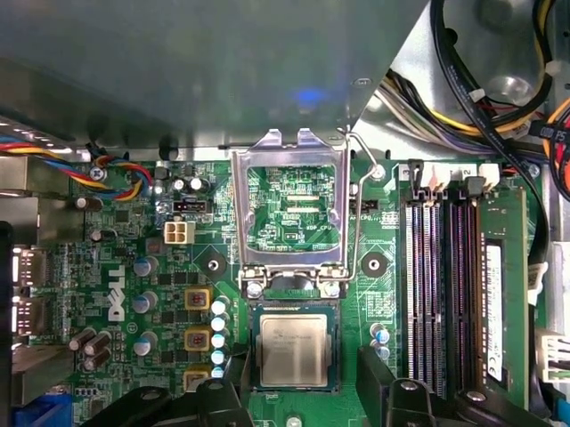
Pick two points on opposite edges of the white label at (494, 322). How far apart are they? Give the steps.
Actual span ≈ 5.3 cm
Edge pixels: (494, 245), (495, 378)
Span in the image = √((495 − 494)² + (378 − 245)²) = 133 px
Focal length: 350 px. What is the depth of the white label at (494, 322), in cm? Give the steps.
Depth = focal length × actual span ÷ span in the image = 350 × 5.3 ÷ 133 = 13.9 cm
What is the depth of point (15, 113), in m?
0.12
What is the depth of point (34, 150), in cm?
9.5
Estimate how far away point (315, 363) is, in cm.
15.8
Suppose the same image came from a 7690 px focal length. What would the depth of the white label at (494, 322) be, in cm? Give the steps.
Depth = focal length × actual span ÷ span in the image = 7690 × 5.3 ÷ 133 = 306.4 cm
